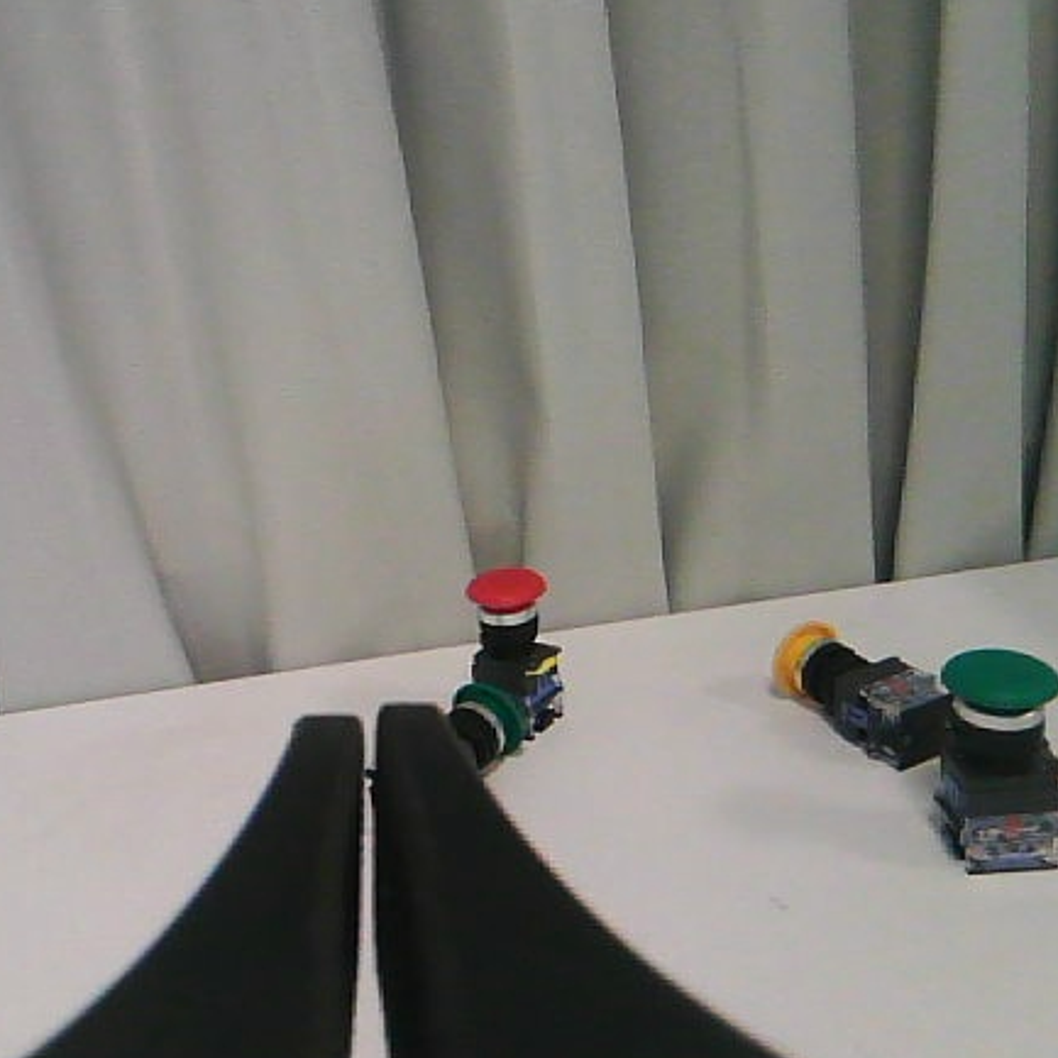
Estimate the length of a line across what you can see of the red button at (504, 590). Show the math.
True span ≈ 3.7 cm
Edge pixels: (467, 590), (546, 590)
Apparent span = 546 - 467 = 79 px
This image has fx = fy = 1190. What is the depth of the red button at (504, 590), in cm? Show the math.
Depth = focal length × true span / apparent span = 1190 × 3.7 / 79 = 55.7 cm
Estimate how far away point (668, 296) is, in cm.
63.2
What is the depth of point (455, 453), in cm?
65.9
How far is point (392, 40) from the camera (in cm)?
58.0
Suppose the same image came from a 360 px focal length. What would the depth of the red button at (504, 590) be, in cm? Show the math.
Depth = focal length × true span / apparent span = 360 × 3.7 / 79 = 16.9 cm
